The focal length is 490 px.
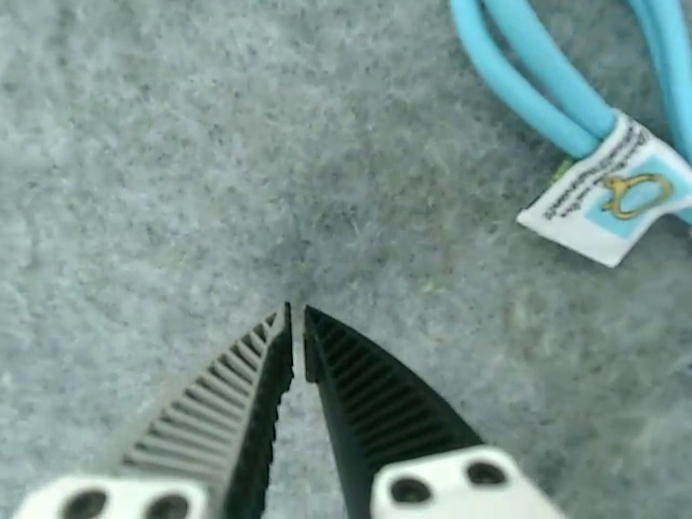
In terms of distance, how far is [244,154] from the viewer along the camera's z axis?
0.129 meters

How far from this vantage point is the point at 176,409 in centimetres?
10.1

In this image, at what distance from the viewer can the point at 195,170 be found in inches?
5.13

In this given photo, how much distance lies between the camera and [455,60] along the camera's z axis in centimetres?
11.0

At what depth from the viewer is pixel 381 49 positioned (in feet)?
0.359

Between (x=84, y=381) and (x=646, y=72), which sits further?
(x=84, y=381)

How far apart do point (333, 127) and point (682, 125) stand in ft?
0.261

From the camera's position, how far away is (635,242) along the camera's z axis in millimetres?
123

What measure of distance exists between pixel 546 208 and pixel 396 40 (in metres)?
0.051

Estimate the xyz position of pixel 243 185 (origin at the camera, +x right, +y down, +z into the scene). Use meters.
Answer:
(-0.027, -0.021, 0.132)

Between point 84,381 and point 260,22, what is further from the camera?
point 84,381

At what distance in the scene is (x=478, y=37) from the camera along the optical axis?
0.103 meters

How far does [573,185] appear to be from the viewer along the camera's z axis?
0.364 feet

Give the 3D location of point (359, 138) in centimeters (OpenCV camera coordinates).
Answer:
(0.4, -3.2, 12.7)

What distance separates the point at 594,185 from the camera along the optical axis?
0.111 meters

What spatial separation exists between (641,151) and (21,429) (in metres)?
0.187

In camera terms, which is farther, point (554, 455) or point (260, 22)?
point (554, 455)

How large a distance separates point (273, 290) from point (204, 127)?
4.8 centimetres

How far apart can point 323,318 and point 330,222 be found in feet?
0.087

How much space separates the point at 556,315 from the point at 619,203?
4.3cm

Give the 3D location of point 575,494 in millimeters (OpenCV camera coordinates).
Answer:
(77, 77, 163)
